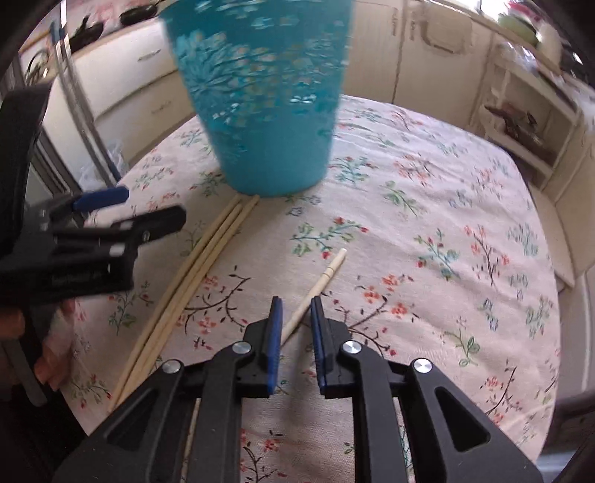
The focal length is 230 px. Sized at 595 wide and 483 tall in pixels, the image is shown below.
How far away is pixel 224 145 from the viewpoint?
5.55 inches

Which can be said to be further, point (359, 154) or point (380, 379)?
point (359, 154)

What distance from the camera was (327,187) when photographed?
18.4 cm

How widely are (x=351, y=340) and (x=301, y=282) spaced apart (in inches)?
2.46

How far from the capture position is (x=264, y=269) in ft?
0.473

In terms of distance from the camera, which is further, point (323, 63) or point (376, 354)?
point (323, 63)

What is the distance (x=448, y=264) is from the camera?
0.138 meters

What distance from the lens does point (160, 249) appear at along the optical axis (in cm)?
15.5

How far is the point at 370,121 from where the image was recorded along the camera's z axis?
25.0 cm

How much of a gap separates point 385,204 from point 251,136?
0.369 ft

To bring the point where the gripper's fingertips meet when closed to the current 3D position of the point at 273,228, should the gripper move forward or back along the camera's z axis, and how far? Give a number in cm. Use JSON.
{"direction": "forward", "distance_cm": 3.3}

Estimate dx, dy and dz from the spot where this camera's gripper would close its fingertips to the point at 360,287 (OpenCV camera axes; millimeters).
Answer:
(37, -13, 6)

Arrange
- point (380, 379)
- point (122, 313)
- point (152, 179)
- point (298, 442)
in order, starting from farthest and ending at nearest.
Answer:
point (152, 179) → point (122, 313) → point (298, 442) → point (380, 379)

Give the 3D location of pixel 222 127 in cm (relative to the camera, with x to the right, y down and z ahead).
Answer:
(-4.7, -7.7, 12.5)

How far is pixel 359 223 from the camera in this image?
0.161 metres

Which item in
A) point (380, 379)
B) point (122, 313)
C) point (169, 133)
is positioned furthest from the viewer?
point (169, 133)

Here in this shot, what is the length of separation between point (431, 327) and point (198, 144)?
289 millimetres

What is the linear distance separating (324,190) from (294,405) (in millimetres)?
155

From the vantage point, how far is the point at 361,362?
6.9 centimetres

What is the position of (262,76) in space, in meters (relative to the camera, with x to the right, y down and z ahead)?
(-0.018, -0.089, 0.092)

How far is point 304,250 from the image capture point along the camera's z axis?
0.151 meters

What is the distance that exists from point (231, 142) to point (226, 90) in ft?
0.132

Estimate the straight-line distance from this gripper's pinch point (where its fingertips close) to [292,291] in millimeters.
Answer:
14

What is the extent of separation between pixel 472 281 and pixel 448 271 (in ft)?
0.077

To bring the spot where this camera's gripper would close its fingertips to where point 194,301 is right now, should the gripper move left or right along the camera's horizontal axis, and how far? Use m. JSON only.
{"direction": "left", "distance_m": 0.067}

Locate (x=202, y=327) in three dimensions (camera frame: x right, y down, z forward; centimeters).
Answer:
(-5.7, 4.7, 12.2)

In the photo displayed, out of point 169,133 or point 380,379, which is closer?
point 380,379
